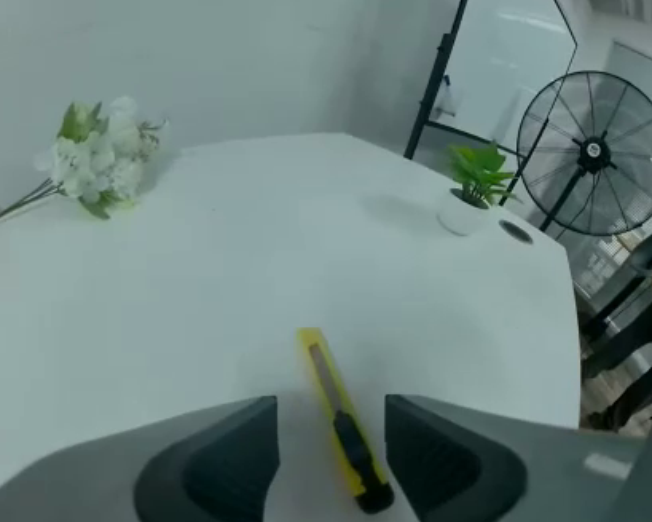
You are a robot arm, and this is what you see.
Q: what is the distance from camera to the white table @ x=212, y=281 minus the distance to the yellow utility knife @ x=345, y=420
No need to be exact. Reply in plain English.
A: The white table @ x=212, y=281 is 0.06 meters farther back.
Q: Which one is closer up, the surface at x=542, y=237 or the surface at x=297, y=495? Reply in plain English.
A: The surface at x=297, y=495, by the look of it.
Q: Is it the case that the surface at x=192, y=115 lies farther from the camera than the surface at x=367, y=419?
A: yes
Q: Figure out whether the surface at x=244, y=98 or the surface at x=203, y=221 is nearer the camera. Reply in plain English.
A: Pretty sure it's the surface at x=203, y=221.
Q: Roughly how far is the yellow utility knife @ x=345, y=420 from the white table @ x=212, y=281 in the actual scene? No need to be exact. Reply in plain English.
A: About 0.13 meters apart.
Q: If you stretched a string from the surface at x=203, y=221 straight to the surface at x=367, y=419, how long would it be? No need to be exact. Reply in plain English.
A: About 0.21 meters.
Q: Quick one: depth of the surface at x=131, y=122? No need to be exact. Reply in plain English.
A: It's 0.22 meters away.
